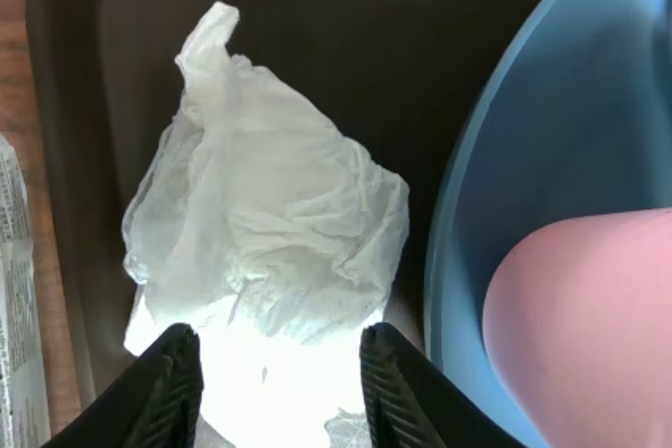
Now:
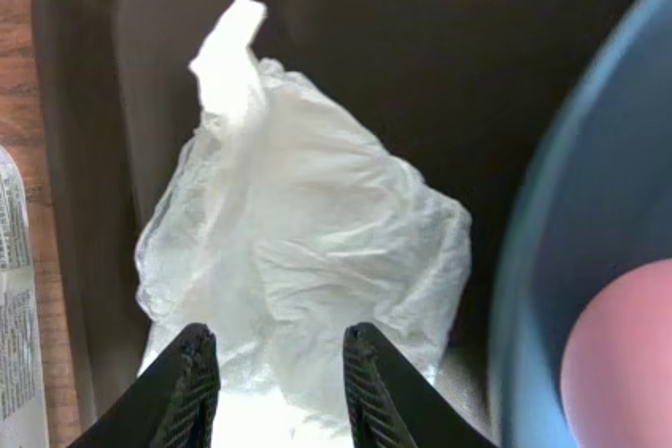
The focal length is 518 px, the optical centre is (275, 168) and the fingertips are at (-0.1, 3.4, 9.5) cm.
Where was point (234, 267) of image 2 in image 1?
[211, 234]
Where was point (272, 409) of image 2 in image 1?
[247, 345]
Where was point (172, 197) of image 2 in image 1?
[154, 176]
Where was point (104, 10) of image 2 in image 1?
[88, 10]
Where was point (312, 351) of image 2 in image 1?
[280, 302]
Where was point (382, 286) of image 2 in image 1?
[337, 245]
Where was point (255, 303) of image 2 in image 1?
[231, 264]
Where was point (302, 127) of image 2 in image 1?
[269, 113]
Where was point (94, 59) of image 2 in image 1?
[81, 54]
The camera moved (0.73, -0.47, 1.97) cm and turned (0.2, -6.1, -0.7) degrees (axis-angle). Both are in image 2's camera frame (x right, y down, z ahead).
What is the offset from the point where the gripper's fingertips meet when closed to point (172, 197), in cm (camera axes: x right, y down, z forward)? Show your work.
Match in image 1: (154, 176)
Lens distortion: small
With the camera's turn undone = (154, 176) rotated by (-0.2, 6.1, 0.7) degrees = (211, 177)
Parallax in x = 211 - 172 = 39 px
Pixels from centre = 211 - 275 = -64 px
Depth = (focal length * move right - pixels from centre * move ahead) / parallax = (518 * 0.73 - (-64) * 1.97) / 39 = (378.14 - (-126.08)) / 39 = 504.22 / 39 = 12.9 cm
Right of the camera = (x - centre x) * depth / focal length = (172 - 275) * 12.9 / 518 = -2.6 cm
Down from the camera = (y - centre y) * depth / focal length = (197 - 168) * 12.9 / 518 = 0.7 cm
Offset = (right, down, depth) - fingertips = (-2.6, 0.7, 12.9) - (-0.1, 3.4, 9.5) = (-2.5, -2.7, 3.4) cm
Is that point where the fingertips would close? no
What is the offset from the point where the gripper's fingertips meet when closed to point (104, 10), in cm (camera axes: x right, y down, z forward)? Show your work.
Match in image 1: (88, 10)
Lens distortion: small
With the camera's turn undone = (88, 10) rotated by (-0.2, 6.1, 0.7) degrees = (150, 15)
Parallax in x = 150 - 104 = 46 px
Pixels from centre = 150 - 275 = -125 px
Depth = (focal length * move right - pixels from centre * move ahead) / parallax = (518 * 0.73 - (-125) * 1.97) / 46 = (378.14 - (-246.25)) / 46 = 624.39 / 46 = 13.6 cm
Right of the camera = (x - centre x) * depth / focal length = (104 - 275) * 13.6 / 518 = -4.5 cm
Down from the camera = (y - centre y) * depth / focal length = (10 - 168) * 13.6 / 518 = -4.1 cm
Offset = (right, down, depth) - fingertips = (-4.5, -4.1, 13.6) - (-0.1, 3.4, 9.5) = (-4.4, -7.5, 4.1) cm
Is that point where the fingertips would close? no
